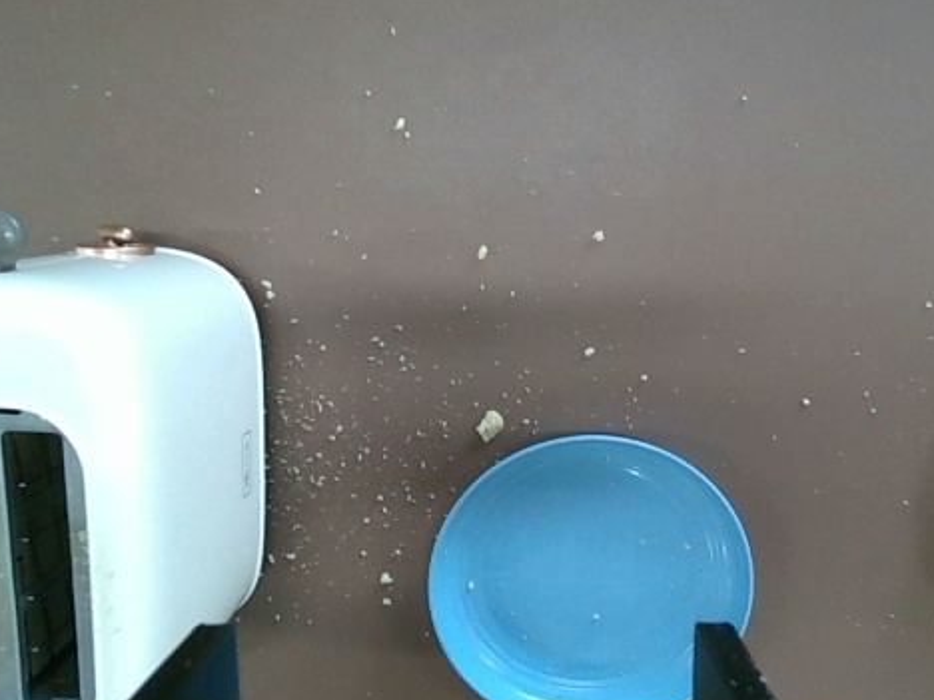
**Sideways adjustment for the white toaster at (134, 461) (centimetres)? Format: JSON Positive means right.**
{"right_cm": -14.8}

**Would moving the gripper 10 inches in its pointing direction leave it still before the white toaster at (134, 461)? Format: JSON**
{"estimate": false}

